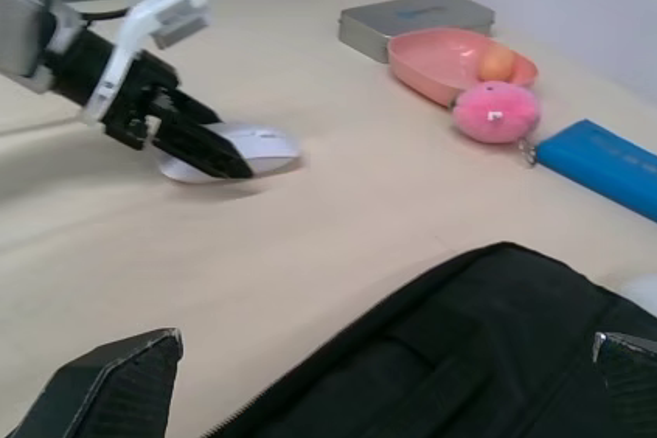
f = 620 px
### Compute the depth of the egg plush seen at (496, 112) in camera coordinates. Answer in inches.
20.8 inches

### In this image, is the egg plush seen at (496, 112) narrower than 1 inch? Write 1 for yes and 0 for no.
0

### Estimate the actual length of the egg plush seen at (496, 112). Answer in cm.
7.5 centimeters

